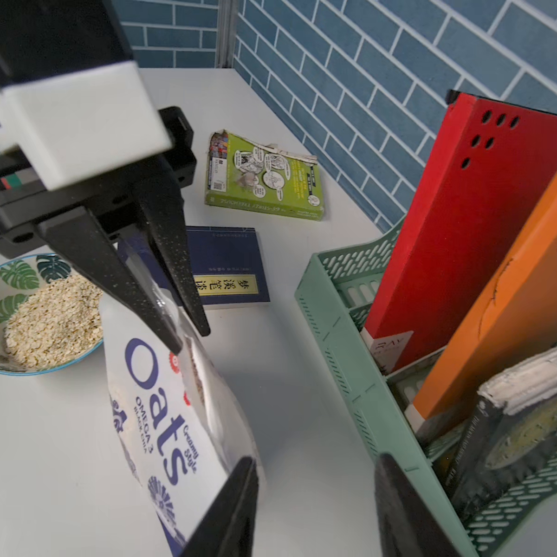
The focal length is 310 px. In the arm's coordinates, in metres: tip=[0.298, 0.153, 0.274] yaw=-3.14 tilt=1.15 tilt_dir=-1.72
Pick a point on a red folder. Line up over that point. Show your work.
Red folder: pixel (484, 202)
Where the gripper would land: (218, 521)
Error right in the picture ≈ 0.165 m
Error up in the picture ≈ 0.207 m
Picture right, in the arm's axes = (cos(yaw), sin(yaw)) = (cos(-3.14), sin(-3.14)) = (-1.000, -0.002)
Picture up, in the arm's axes = (-sin(yaw), cos(yaw)) = (0.002, -1.000)
Move = error right * picture right + error up * picture up = 0.165 * (-1.000, -0.002) + 0.207 * (0.002, -1.000) = (-0.165, -0.207) m
New position = tip + move = (0.298, 0.153) + (-0.165, -0.207) = (0.133, -0.054) m
Length of the move = sqrt((-0.165)^2 + (-0.207)^2) = 0.265 m
Lined up before the move (within 0.02 m)? 0.265 >= 0.02, so no
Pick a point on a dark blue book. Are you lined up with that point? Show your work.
Dark blue book: pixel (233, 260)
Where the gripper would land: (218, 521)
Error right in the picture ≈ -0.032 m (as if seen from straight overhead; perspective puts the point's pixel right of the landing spot)
Error up in the picture ≈ 0.292 m
Picture right, in the arm's axes = (cos(yaw), sin(yaw)) = (cos(-3.14), sin(-3.14)) = (-1.000, -0.002)
Picture up, in the arm's axes = (-sin(yaw), cos(yaw)) = (0.002, -1.000)
Move = error right * picture right + error up * picture up = -0.032 * (-1.000, -0.002) + 0.292 * (0.002, -1.000) = (0.033, -0.292) m
New position = tip + move = (0.298, 0.153) + (0.033, -0.292) = (0.331, -0.139) m
Length of the move = sqrt(0.033^2 + (-0.292)^2) = 0.294 m
Lined up (within 0.02 m)? 0.294 >= 0.02, so no
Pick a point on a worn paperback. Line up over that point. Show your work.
Worn paperback: pixel (542, 400)
Where the gripper would land: (218, 521)
Error right in the picture ≈ 0.207 m
Error up in the picture ≈ 0.066 m
Picture right, in the arm's axes = (cos(yaw), sin(yaw)) = (cos(-3.14), sin(-3.14)) = (-1.000, -0.002)
Picture up, in the arm's axes = (-sin(yaw), cos(yaw)) = (0.002, -1.000)
Move = error right * picture right + error up * picture up = 0.207 * (-1.000, -0.002) + 0.066 * (0.002, -1.000) = (-0.207, -0.066) m
New position = tip + move = (0.298, 0.153) + (-0.207, -0.066) = (0.091, 0.087) m
Length of the move = sqrt((-0.207)^2 + (-0.066)^2) = 0.217 m
Lined up before the move (within 0.02 m)? 0.217 >= 0.02, so no
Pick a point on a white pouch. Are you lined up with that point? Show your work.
White pouch: pixel (156, 395)
Where the gripper would land: (218, 521)
Error right in the picture ≈ -0.062 m
Error up in the picture ≈ 0.050 m
Picture right, in the arm's axes = (cos(yaw), sin(yaw)) = (cos(-3.14), sin(-3.14)) = (-1.000, -0.002)
Picture up, in the arm's axes = (-sin(yaw), cos(yaw)) = (0.002, -1.000)
Move = error right * picture right + error up * picture up = -0.062 * (-1.000, -0.002) + 0.050 * (0.002, -1.000) = (0.062, -0.050) m
New position = tip + move = (0.298, 0.153) + (0.062, -0.050) = (0.360, 0.103) m
Length of the move = sqrt(0.062^2 + (-0.050)^2) = 0.080 m
Lined up (within 0.02 m)? 0.080 >= 0.02, so no
